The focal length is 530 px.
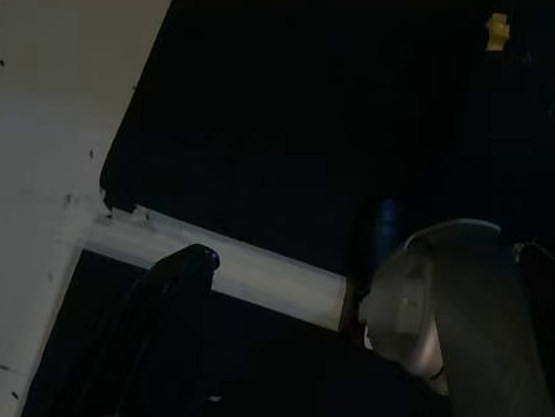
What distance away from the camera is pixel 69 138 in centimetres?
65.5

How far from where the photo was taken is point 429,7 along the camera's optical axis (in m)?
0.641

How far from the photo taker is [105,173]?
658mm

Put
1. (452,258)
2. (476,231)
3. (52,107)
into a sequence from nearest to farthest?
(452,258)
(476,231)
(52,107)

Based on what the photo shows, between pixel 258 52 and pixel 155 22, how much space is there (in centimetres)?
12.8

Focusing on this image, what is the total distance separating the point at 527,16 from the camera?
64.3 centimetres

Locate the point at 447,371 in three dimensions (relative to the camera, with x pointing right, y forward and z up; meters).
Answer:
(0.074, 0.224, -0.071)

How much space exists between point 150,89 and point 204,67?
7.0 cm

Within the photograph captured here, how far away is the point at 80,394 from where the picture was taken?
0.072 metres

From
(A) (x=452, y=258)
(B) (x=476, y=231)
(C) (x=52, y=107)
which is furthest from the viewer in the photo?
(C) (x=52, y=107)

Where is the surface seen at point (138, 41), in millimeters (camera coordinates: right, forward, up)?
(-164, 646, 200)

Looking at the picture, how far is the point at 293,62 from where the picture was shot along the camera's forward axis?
64.7 cm

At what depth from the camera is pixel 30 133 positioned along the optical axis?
2.147 ft

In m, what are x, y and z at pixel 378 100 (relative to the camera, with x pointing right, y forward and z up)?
(0.129, 0.652, 0.137)

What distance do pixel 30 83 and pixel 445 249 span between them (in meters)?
0.547

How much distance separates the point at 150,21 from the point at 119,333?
2.060 ft

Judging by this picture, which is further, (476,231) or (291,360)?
(291,360)

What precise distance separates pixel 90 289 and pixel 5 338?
0.117m

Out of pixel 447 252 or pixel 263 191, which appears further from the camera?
pixel 263 191

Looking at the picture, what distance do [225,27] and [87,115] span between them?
196 millimetres

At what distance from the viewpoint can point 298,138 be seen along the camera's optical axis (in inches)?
25.77

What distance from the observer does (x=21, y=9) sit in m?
0.643
